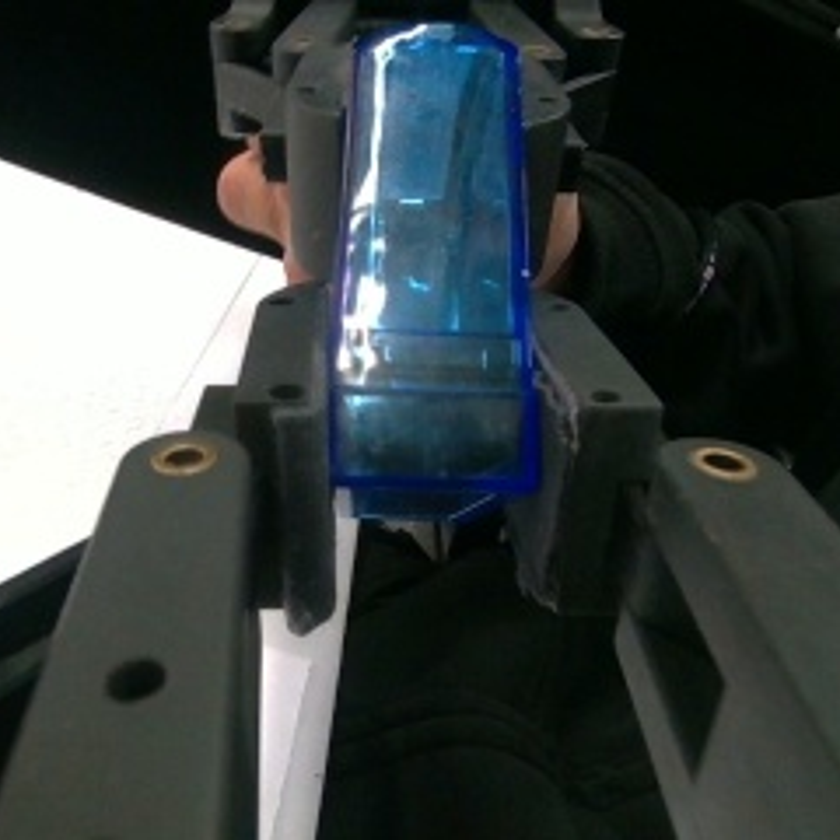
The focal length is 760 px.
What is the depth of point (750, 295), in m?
0.38
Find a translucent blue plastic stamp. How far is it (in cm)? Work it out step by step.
Pixel: (435, 446)
Endpoints: (337, 271), (526, 271)
Size in the image = 526 − 337 = 189 px
Physical size ≈ 2.6 cm
Distance from the camera = focal length × physical size ÷ size in the image = 760 × 2.6 ÷ 189 = 10.5 cm
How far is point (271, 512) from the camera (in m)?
0.09
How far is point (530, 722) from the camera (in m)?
0.29
